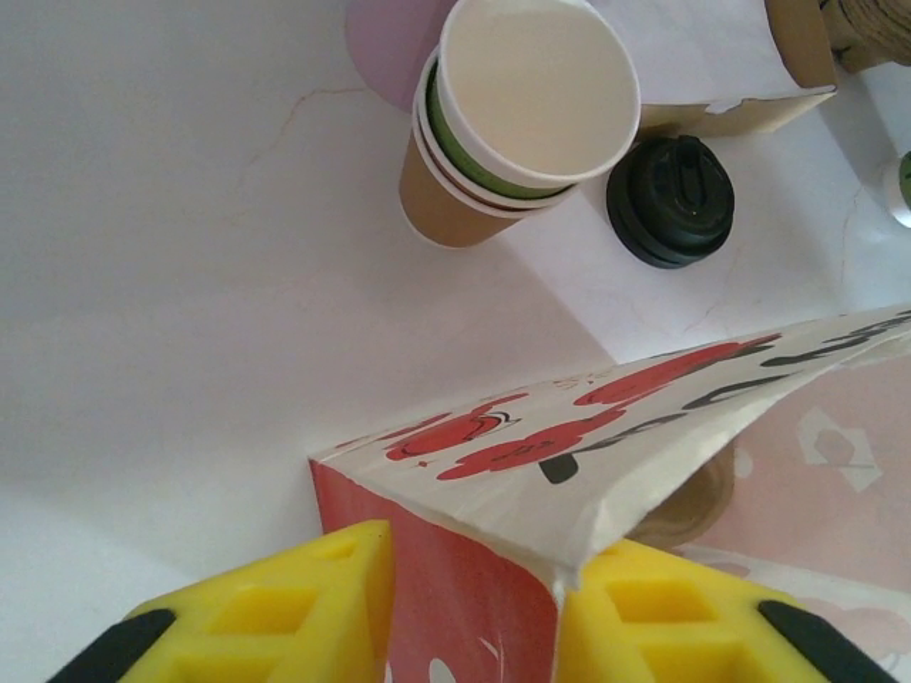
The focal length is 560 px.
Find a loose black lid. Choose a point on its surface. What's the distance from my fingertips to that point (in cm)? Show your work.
Where the fingertips would meet: pixel (465, 549), depth ≈ 9.4 cm
Loose black lid: pixel (671, 198), depth ≈ 35.9 cm
Forward = object depth - fingertip depth = 35.9 - 9.4 = 26.5 cm
Right of the fingertips ≈ 13.7 cm
Down from the fingertips ≈ -12.7 cm
Total distance = sqrt(forward^2 + right^2 + down^2) = sqrt(26.5^2 + 13.7^2 + (-12.7)^2) = 32.4 cm
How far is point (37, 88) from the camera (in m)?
0.284
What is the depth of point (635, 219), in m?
0.364
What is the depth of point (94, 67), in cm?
29.4
